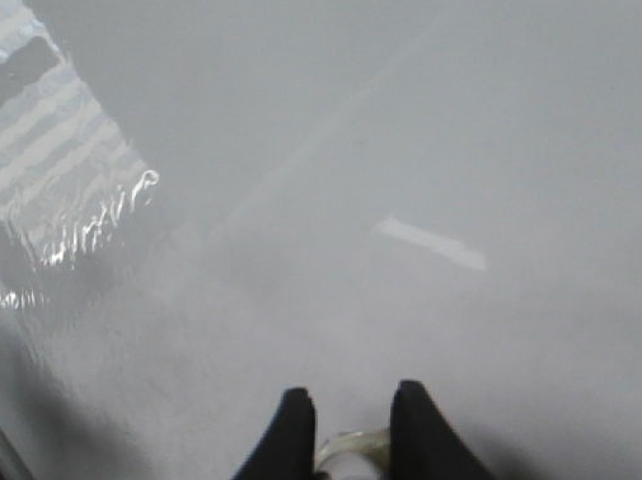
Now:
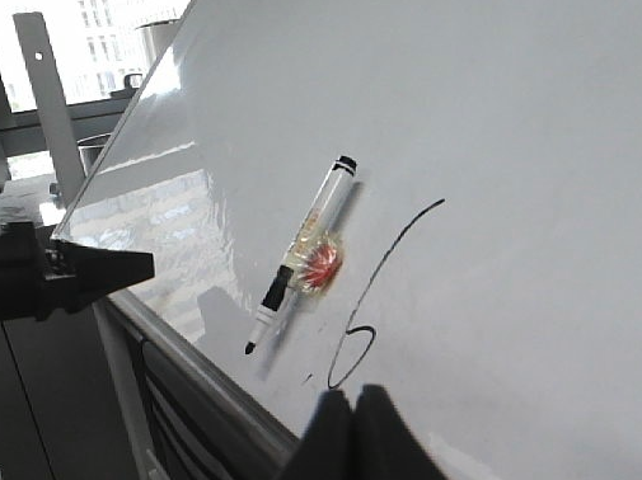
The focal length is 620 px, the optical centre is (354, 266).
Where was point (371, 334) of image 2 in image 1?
out of view
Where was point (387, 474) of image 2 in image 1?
on the gripper
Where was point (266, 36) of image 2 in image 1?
out of view
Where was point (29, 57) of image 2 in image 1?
out of view
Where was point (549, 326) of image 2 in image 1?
out of view
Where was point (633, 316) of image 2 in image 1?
out of view
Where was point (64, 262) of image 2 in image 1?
out of view
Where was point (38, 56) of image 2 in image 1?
out of view
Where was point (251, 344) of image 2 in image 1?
out of view
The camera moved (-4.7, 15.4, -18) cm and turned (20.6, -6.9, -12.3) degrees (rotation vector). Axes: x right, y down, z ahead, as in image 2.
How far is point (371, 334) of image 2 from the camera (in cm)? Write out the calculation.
In image 1: out of view, so can't triangulate
Depth by eye ≈ 34.0 cm
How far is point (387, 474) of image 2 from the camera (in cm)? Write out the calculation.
In image 1: it moves with the camera, so can't triangulate
Depth by eye ≈ 8.2 cm
